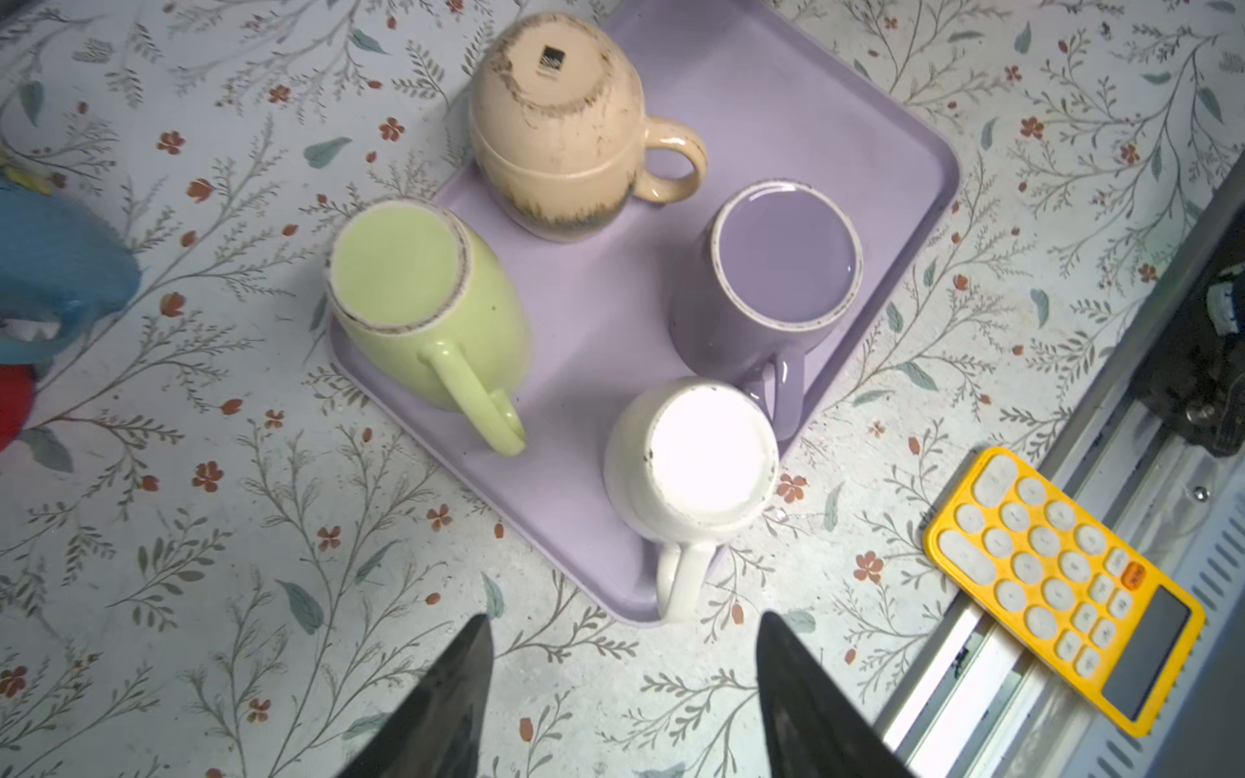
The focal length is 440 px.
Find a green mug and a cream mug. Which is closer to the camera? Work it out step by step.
Green mug: pixel (421, 290), depth ≈ 17.6 cm
Cream mug: pixel (564, 131), depth ≈ 21.3 cm
Comparison: 17.6 < 21.3
Closer: green mug
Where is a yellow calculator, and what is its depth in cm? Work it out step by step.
Position in the image: (1074, 592)
Opposite edges: (1023, 643), (1113, 534)
Span in the image = √((1113 − 1023)² + (643 − 534)²) = 141 px
Actual span ≈ 8.7 cm
Depth = focal length × actual span / span in the image = 440 × 8.7 / 141 = 27.1 cm
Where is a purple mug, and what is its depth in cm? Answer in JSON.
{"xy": [767, 287], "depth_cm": 20.6}
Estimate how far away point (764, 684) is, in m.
0.088
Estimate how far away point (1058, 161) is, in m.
0.332
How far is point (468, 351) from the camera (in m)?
0.193
